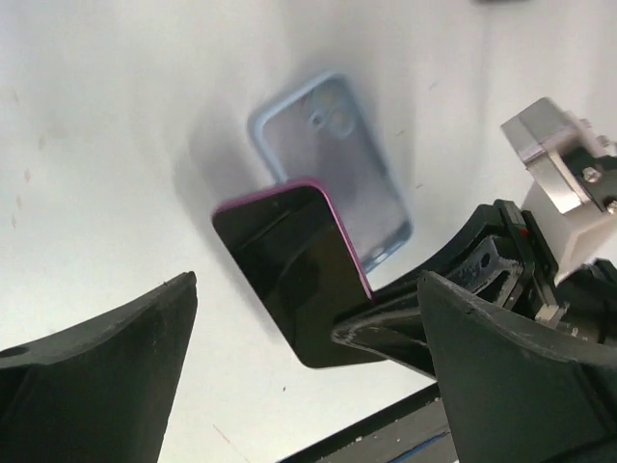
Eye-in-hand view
Looking through the camera, the point at (369, 358) is about 25.3 cm away.
By my estimate, the point at (527, 148) is 15.9 cm from the camera.
Of the pair the point at (480, 423) and the point at (279, 305), the one farther out is the point at (279, 305).
The depth of the point at (512, 52) is 31.9 cm.
Looking through the camera, the point at (187, 155) is about 23.3 cm away.
The point at (187, 155) lies at a distance from the point at (369, 358) of about 17.7 cm.
